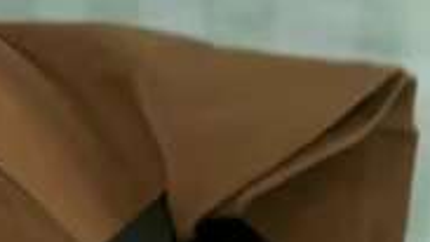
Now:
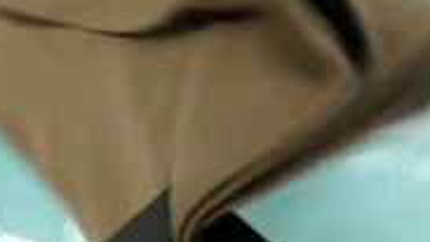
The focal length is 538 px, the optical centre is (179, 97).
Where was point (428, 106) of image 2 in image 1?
out of view
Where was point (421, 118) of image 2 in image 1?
out of view
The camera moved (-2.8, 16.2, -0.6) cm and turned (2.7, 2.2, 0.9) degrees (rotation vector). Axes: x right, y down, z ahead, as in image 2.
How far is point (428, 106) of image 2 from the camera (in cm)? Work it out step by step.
In image 1: out of view, so can't triangulate
Depth by eye ≈ 26.7 cm
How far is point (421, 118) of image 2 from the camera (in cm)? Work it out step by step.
In image 1: out of view, so can't triangulate
Depth by eye ≈ 27.1 cm
